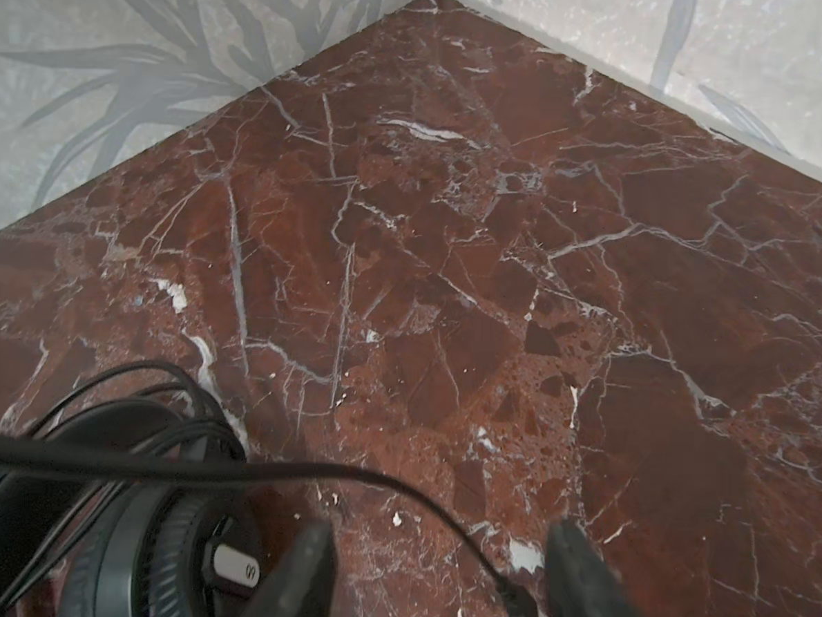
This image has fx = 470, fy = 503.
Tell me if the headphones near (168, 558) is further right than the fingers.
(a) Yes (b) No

(b) No

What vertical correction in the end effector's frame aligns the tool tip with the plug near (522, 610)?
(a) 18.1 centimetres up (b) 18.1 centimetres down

(b) 18.1 centimetres down

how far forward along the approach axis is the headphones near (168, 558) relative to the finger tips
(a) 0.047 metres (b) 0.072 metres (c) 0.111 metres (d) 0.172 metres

(b) 0.072 metres

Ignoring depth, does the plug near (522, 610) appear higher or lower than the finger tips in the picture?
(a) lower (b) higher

(a) lower

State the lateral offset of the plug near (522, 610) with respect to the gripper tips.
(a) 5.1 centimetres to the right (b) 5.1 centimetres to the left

(a) 5.1 centimetres to the right

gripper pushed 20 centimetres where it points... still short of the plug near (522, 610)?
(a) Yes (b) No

(b) No

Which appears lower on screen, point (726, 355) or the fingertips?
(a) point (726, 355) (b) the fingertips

(b) the fingertips

